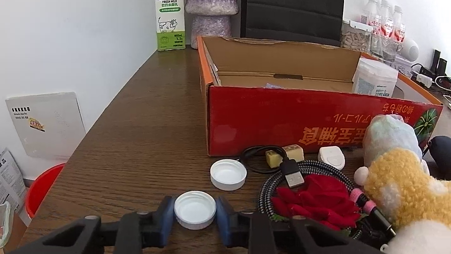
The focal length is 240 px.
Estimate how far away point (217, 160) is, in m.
0.218
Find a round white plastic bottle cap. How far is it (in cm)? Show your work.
Pixel: (195, 207)
Opposite edges: (195, 190), (195, 229)
Size in pixels = 229 - 190 = 39 px
Physical size ~ 2.6 cm
Distance = focal length * physical size / size in pixels = 240 * 2.6 / 39 = 16.0 cm
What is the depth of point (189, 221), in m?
0.145
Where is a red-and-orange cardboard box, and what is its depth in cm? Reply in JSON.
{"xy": [267, 92], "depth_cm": 17.8}
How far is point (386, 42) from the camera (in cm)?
45.0
